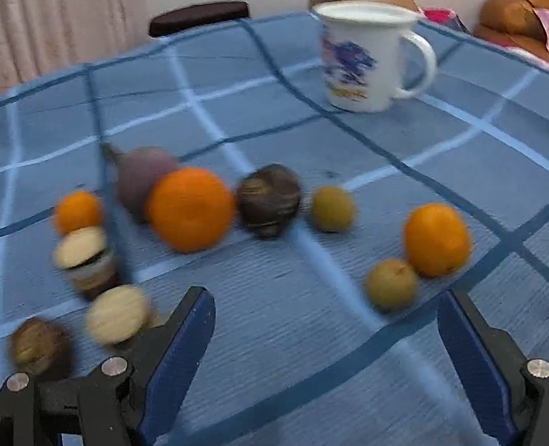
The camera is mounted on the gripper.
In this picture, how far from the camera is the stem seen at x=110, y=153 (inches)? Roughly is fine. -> about 9 in
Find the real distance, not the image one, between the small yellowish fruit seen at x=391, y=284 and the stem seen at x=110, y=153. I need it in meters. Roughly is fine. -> about 0.19 m
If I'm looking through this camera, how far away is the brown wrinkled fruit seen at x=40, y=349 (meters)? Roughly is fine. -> about 0.15 m
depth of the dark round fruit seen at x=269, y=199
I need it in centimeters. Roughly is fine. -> about 21 cm
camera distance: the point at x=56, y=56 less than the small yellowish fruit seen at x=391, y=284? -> nope
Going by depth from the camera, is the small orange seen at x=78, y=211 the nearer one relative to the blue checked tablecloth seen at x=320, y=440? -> nope
